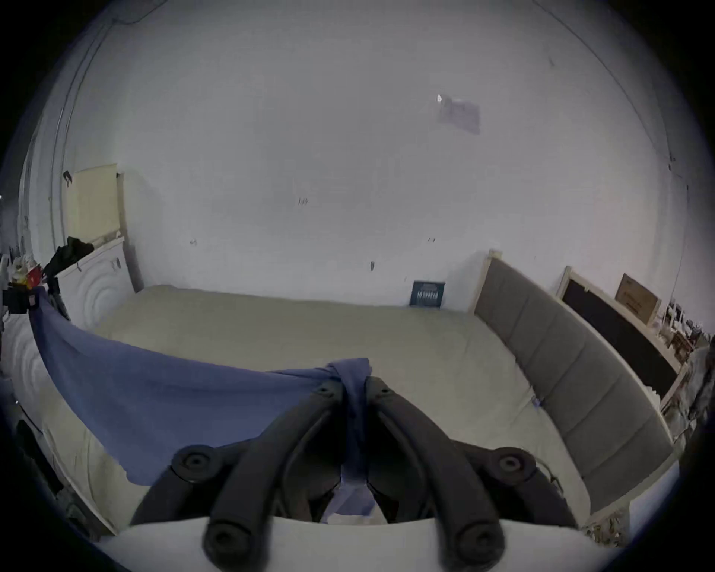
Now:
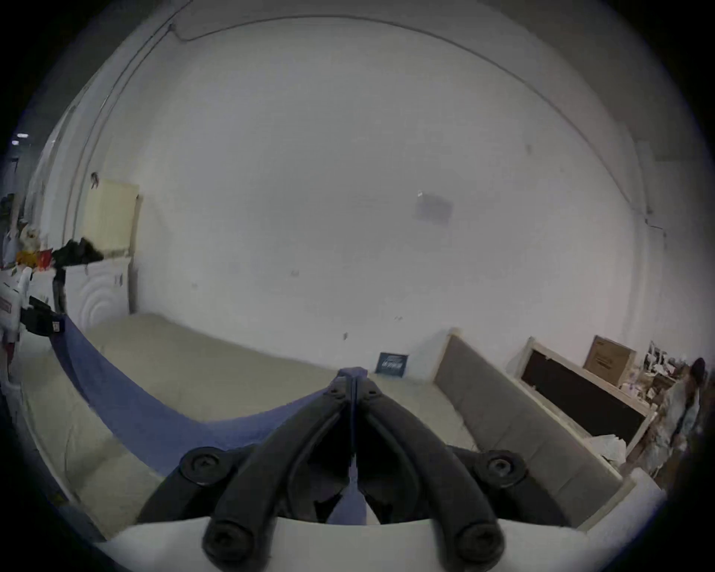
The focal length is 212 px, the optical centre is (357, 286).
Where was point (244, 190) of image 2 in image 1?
[228, 123]
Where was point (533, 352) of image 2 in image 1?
[570, 281]
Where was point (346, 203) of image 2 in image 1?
[353, 112]
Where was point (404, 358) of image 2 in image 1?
[441, 286]
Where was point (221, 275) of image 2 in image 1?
[219, 222]
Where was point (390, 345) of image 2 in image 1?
[423, 271]
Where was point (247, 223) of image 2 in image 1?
[238, 157]
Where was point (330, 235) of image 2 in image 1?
[339, 149]
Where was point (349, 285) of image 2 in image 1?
[370, 205]
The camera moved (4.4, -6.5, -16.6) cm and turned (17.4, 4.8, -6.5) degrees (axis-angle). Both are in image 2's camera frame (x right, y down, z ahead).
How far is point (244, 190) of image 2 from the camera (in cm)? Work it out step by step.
Same point in image 1: (228, 123)
Lens distortion: too large to triangulate
Depth by eye: about 101.0 cm
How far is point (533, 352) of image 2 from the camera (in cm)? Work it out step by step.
Same point in image 1: (570, 281)
Lens distortion: too large to triangulate
Depth by eye: about 126.9 cm
